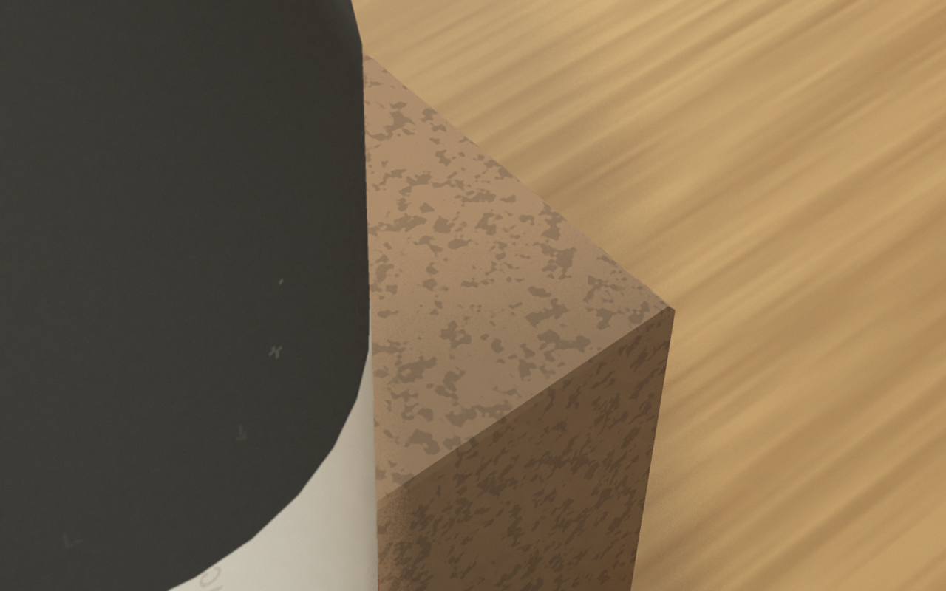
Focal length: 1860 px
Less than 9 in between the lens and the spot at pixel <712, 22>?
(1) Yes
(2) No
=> (2)
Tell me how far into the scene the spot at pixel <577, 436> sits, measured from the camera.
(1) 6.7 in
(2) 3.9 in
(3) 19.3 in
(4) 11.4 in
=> (4)
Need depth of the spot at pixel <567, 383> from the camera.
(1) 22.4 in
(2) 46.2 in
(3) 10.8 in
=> (3)
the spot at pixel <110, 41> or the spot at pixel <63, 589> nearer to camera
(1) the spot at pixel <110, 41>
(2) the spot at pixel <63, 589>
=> (1)
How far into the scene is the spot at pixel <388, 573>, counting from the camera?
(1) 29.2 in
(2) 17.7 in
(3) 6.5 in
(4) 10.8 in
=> (4)
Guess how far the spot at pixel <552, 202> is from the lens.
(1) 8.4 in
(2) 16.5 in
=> (2)
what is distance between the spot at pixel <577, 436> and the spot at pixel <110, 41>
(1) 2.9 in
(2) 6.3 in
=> (2)
